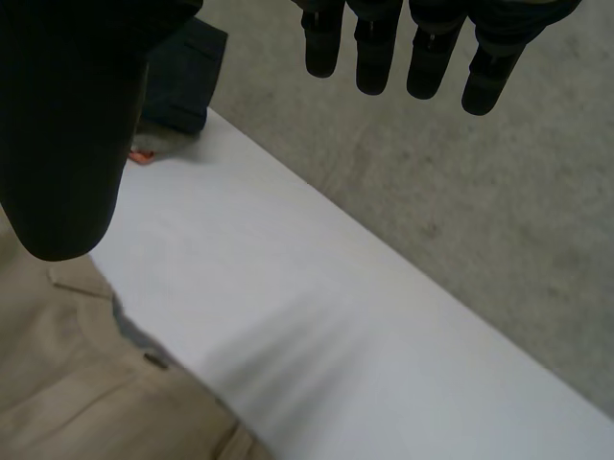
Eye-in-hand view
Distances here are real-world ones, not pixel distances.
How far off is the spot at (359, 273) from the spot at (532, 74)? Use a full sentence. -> The distance separating the spot at (532, 74) and the spot at (359, 273) is roughly 15.0 inches.
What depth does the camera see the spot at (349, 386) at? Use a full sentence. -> The camera sees the spot at (349, 386) at a depth of 15.3 inches.
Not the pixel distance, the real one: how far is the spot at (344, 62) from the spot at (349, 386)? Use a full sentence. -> The direct distance between the spot at (344, 62) and the spot at (349, 386) works out to 21.4 inches.
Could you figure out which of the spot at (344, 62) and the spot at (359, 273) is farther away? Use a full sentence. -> In terms of distance to the camera, between the spot at (344, 62) and the spot at (359, 273) the larger belongs to the spot at (344, 62).
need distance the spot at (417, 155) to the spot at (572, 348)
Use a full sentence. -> The distance from the spot at (417, 155) to the spot at (572, 348) is 15.2 inches.
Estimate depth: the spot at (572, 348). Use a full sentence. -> Along the camera's viewing axis, the spot at (572, 348) is 22.9 inches out.
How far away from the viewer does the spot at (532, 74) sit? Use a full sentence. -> From the viewpoint of this photo, the spot at (532, 74) is 21.2 inches away.
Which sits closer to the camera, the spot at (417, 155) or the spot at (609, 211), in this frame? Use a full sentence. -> Comparing how far the spot at (417, 155) and the spot at (609, 211) are from the camera, the nearer is the spot at (609, 211).
